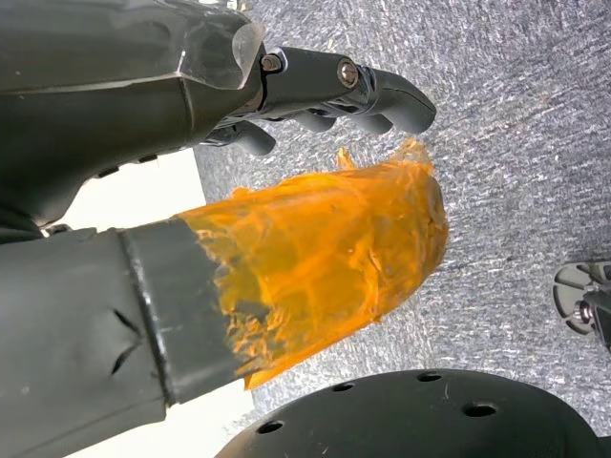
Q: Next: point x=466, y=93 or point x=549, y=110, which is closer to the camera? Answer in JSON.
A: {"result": "point x=549, y=110"}
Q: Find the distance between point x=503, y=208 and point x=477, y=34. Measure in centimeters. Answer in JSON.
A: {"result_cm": 23.5}
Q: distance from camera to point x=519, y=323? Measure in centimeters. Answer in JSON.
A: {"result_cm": 57.5}
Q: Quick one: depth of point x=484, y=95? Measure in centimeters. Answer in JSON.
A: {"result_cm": 54.7}
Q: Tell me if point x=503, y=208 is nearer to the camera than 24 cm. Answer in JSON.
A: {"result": false}
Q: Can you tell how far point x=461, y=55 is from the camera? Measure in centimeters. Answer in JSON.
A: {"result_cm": 55.9}
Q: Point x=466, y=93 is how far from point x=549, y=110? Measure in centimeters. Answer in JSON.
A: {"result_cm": 11.6}
